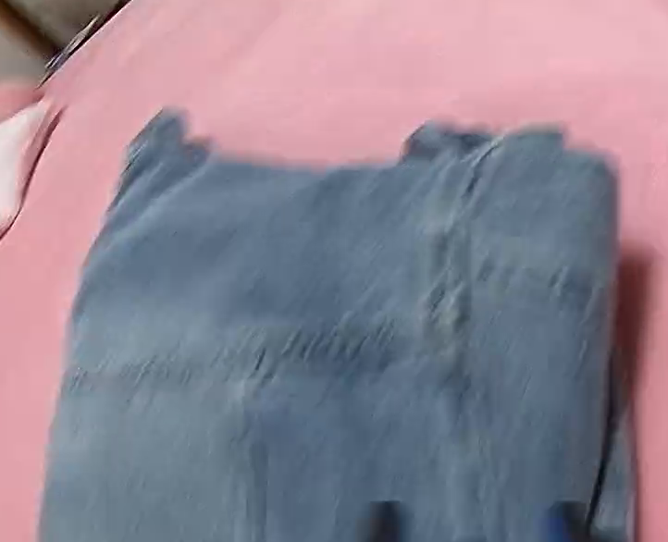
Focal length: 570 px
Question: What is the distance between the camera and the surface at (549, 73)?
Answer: 24.1 centimetres

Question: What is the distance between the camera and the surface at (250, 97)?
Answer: 42.2 centimetres

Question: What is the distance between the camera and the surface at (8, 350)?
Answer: 54.5 centimetres

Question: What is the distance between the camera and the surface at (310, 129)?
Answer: 33.8 centimetres

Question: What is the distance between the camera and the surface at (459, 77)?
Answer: 27.9 centimetres

